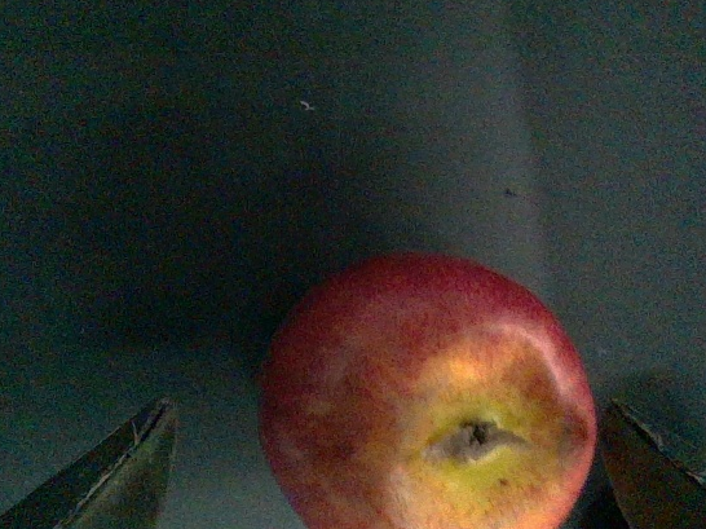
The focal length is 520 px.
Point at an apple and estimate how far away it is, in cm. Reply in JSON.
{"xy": [427, 414], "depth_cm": 9.1}
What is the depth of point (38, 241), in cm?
16.0
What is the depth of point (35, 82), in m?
0.165
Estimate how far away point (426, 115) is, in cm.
17.4
